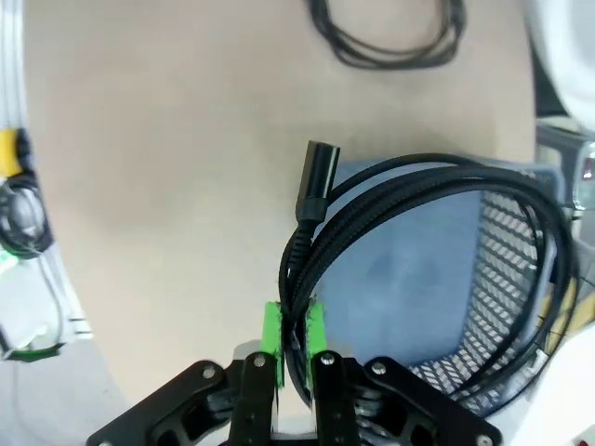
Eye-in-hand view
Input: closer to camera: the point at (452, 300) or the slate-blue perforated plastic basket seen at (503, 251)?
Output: the slate-blue perforated plastic basket seen at (503, 251)
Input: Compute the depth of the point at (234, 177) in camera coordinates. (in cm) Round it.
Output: 33cm
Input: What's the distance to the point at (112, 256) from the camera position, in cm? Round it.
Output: 34cm
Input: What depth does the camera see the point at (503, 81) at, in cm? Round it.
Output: 31cm
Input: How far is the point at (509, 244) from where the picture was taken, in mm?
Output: 306mm
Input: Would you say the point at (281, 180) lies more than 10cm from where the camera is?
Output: yep
